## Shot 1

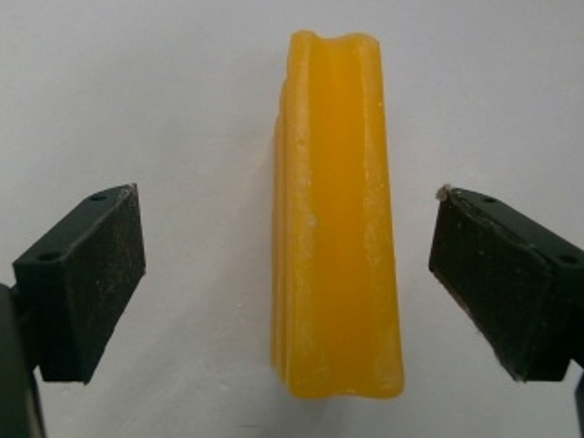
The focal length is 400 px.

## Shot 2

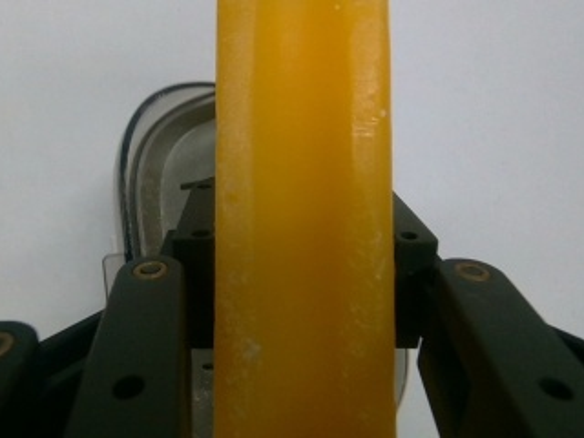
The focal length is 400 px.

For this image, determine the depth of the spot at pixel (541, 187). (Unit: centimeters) 21.0 cm
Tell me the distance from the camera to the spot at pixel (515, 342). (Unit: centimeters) 6.1 cm
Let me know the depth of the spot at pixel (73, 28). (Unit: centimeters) 16.5 cm
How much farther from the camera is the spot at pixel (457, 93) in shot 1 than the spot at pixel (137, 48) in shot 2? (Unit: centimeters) 3.5 cm
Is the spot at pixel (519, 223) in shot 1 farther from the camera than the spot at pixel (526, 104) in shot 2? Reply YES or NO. NO
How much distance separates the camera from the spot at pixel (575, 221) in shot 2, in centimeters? 21.3 cm
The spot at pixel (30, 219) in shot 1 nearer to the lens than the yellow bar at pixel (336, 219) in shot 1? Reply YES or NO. NO
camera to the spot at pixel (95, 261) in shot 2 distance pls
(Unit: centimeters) 15.8 cm
